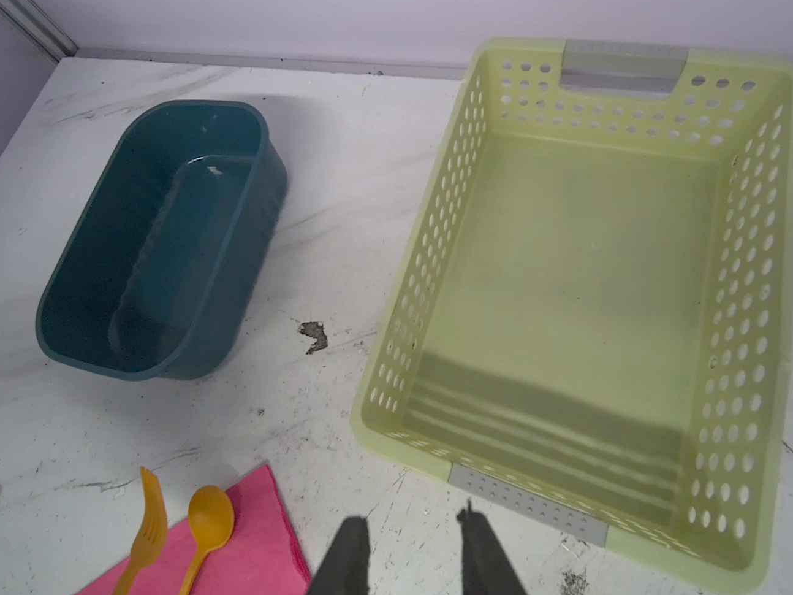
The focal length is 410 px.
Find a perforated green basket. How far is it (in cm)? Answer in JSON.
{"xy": [463, 198], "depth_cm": 35.2}
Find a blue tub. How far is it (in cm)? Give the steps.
Position in the image: (266, 198)
Edge pixels: (84, 208), (259, 270)
Apparent span = sqrt((259 - 84)**2 + (270 - 208)**2) = 186 px
Physical span ~ 16.9 cm
Distance = focal length * physical span / apparent span = 410 * 16.9 / 186 = 37.3 cm
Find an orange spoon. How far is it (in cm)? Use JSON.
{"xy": [209, 520], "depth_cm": 31.2}
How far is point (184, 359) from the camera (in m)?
0.313
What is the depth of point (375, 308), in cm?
35.5
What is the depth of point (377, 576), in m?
0.287
